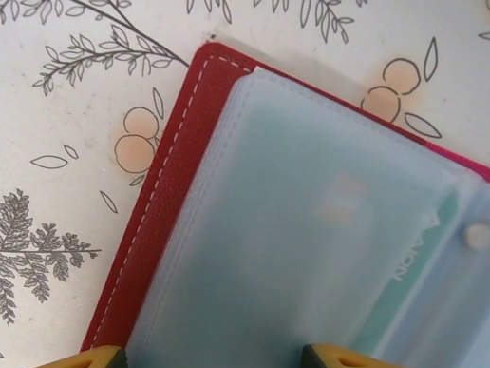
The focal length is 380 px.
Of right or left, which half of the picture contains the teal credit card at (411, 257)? right
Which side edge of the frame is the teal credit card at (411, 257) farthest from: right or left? left
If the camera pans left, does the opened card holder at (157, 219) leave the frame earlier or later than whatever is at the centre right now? later
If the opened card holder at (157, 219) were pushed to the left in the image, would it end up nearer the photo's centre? no
